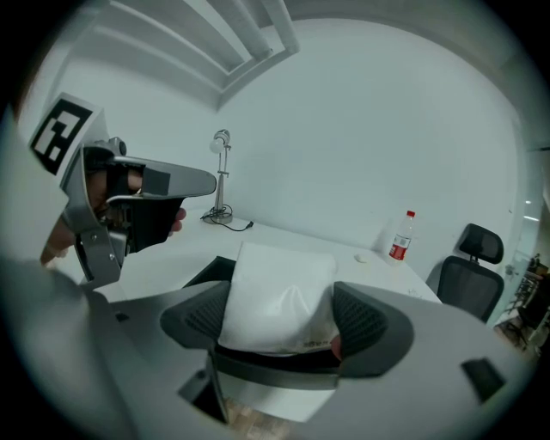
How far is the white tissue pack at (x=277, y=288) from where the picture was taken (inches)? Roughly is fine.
About 3 in

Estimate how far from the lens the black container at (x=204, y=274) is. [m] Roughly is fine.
About 0.15 m

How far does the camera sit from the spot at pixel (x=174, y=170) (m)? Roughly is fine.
About 0.09 m

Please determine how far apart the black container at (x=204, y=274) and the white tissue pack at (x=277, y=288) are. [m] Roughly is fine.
About 0.13 m

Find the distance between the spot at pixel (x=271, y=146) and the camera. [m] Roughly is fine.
About 0.63 m

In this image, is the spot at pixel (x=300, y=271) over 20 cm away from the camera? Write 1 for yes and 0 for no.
0

